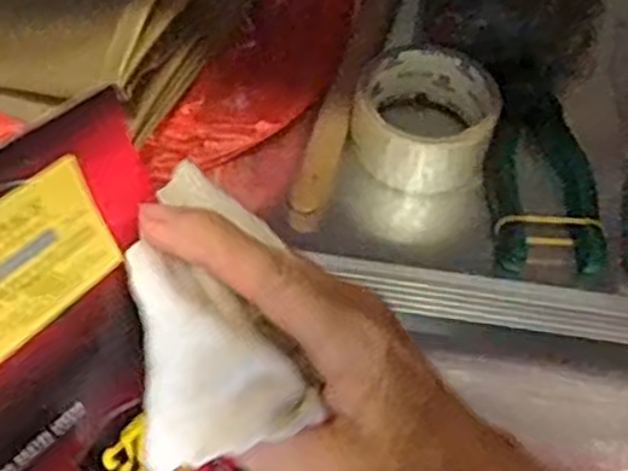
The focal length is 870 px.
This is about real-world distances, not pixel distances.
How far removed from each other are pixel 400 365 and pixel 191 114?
0.259 m

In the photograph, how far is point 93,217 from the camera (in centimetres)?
25.2

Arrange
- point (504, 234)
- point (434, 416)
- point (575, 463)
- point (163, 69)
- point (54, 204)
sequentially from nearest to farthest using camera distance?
point (54, 204), point (434, 416), point (163, 69), point (504, 234), point (575, 463)

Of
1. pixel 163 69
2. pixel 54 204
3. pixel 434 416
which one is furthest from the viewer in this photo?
pixel 163 69

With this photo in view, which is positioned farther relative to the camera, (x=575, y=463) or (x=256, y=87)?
(x=575, y=463)

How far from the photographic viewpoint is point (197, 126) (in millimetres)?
501

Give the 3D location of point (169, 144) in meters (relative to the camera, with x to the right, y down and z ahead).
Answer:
(-0.083, -0.052, 0.496)

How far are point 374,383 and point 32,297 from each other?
0.110m

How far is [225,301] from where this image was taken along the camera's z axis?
27.1cm

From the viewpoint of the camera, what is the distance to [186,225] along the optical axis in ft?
0.844

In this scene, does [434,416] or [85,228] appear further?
[434,416]

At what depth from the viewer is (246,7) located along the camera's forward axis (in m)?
0.521

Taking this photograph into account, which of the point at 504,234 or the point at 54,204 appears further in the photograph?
the point at 504,234

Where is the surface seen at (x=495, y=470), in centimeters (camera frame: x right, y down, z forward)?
(6.2, 8.1, 29.9)

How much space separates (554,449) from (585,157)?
0.257 m

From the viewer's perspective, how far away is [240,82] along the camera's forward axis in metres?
0.507

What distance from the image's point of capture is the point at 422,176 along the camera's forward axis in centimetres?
51.2

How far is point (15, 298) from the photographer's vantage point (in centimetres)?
23.1

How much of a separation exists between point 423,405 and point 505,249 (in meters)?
0.242

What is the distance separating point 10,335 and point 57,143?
5.4cm

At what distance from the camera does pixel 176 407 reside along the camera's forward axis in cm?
25.3

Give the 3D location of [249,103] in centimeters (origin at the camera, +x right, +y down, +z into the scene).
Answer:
(-3.8, -7.8, 51.1)

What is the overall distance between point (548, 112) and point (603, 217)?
0.080m
